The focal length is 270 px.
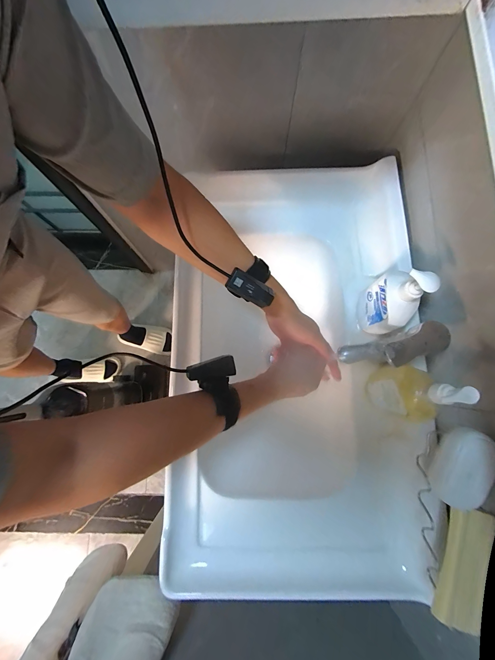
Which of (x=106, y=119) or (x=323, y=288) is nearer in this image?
(x=106, y=119)

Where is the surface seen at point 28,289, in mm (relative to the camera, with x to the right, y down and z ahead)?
(-479, -89, 589)

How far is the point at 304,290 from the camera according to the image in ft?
2.10

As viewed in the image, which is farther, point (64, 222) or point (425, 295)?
point (64, 222)

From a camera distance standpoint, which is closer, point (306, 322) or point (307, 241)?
point (306, 322)

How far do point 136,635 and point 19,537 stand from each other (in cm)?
136.1

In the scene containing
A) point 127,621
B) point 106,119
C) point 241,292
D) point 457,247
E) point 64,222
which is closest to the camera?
point 106,119

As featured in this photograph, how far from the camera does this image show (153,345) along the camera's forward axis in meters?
1.38

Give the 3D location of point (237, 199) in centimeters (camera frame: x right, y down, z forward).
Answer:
(-2.4, -30.6, 63.1)

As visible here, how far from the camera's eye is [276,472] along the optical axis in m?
0.54

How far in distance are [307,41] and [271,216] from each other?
0.30 meters

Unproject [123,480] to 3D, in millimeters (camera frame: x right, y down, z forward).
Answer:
(-131, 159, 287)

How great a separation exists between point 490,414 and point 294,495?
0.34 meters

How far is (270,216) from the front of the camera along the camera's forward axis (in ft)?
2.09

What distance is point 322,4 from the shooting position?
0.837 ft

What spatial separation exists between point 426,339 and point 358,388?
0.21 m

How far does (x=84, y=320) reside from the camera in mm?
822

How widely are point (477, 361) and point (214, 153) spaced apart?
712 mm

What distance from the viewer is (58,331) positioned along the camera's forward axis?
1463 millimetres

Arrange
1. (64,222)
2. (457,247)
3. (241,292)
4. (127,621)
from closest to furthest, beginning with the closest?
1. (241,292)
2. (457,247)
3. (127,621)
4. (64,222)

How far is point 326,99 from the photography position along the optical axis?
0.58 m

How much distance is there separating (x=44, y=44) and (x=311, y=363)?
0.49 meters

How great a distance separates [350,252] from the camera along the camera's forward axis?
60.6 cm
